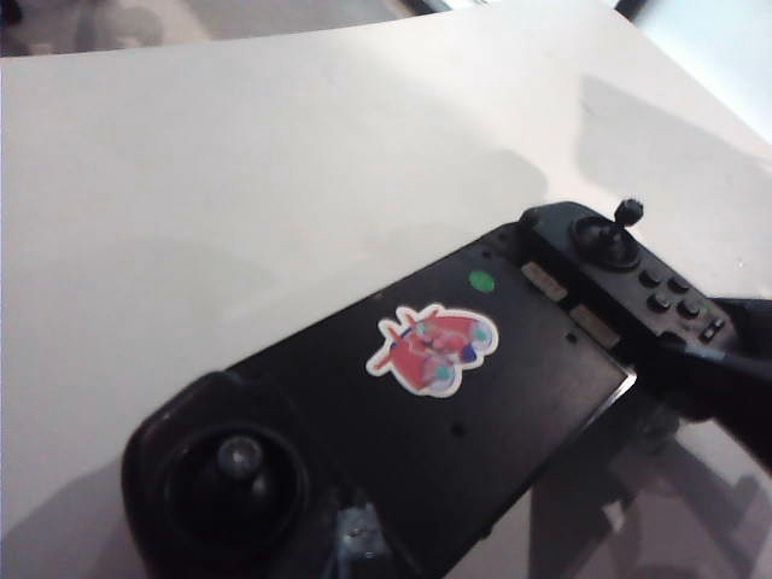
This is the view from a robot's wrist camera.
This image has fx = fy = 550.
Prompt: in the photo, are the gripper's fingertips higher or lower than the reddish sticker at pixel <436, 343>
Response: lower

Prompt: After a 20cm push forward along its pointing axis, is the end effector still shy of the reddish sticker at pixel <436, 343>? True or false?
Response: false

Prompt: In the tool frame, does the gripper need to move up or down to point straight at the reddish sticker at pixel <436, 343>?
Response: down

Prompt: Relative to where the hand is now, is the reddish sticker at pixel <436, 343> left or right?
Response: right

